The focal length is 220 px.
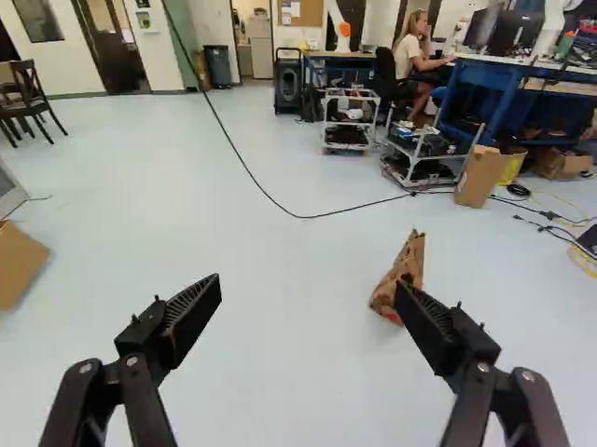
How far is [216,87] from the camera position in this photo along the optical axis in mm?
5955

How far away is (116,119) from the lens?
3.617 metres

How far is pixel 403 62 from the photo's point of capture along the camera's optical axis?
267.6 centimetres

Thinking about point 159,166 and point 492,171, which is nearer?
point 492,171

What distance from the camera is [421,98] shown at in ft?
10.022

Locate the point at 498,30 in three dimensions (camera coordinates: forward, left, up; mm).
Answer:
(2404, -2185, 2293)

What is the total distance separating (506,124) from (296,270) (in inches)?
90.44

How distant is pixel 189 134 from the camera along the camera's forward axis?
121.93 inches

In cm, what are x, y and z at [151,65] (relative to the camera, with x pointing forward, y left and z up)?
(482.0, 339.7, 368.2)

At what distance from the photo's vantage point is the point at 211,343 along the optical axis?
99.3cm

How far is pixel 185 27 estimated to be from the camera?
4.865 m

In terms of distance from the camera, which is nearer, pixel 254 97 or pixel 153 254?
pixel 153 254

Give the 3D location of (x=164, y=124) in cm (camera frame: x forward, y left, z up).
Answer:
(346.4, 221.0, 169.6)

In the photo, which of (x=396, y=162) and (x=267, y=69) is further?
(x=267, y=69)

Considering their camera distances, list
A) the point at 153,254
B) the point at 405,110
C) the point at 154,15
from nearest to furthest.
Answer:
the point at 153,254, the point at 405,110, the point at 154,15

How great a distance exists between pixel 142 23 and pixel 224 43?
2.050m

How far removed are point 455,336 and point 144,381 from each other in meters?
0.151

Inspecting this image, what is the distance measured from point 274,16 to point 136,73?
3.833m

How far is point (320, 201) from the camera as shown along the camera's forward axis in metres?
1.890

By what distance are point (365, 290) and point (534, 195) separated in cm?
211.5

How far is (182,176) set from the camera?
2.178 metres

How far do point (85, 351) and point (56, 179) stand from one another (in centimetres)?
210.9

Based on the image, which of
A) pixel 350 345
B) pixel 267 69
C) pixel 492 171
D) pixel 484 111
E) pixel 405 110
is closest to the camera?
pixel 350 345
